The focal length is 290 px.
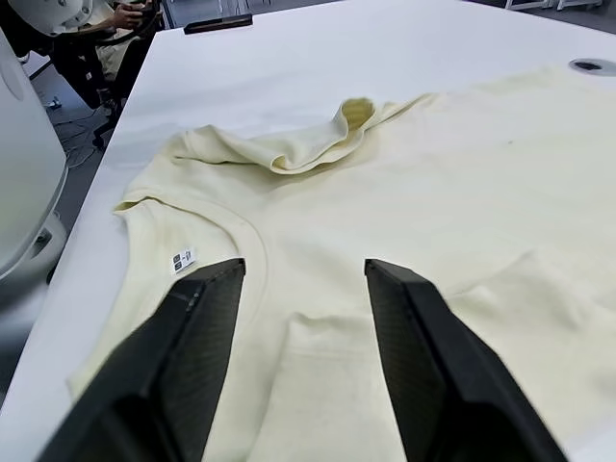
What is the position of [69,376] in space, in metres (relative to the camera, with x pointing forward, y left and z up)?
(0.153, 0.125, -0.068)

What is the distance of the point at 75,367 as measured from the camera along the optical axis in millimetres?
154

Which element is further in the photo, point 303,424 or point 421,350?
point 303,424

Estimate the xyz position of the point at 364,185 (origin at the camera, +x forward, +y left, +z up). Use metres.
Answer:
(0.229, -0.045, 0.049)

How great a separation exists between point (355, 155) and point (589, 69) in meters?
0.33

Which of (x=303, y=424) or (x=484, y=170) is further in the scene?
(x=484, y=170)

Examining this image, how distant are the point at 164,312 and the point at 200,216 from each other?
0.548 feet

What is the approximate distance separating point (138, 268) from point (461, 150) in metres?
0.27

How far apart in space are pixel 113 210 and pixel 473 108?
1.129ft

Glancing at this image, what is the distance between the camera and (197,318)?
0.07 meters

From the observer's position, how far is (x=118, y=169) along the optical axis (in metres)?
0.28

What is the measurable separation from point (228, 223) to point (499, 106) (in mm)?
289

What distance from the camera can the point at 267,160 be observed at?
23.8cm

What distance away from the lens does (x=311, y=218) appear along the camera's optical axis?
0.21 metres

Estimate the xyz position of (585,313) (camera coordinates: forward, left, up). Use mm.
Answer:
(132, -127, -30)

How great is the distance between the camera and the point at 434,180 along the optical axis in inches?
8.87

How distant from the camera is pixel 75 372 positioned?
152 millimetres

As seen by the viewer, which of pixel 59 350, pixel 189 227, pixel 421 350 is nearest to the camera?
pixel 421 350

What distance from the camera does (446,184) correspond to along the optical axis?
0.22 m

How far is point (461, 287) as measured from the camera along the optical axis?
0.15m

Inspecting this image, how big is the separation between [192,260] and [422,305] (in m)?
0.16

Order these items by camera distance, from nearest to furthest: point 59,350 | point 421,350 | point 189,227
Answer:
point 421,350, point 59,350, point 189,227

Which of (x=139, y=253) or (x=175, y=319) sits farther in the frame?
(x=139, y=253)
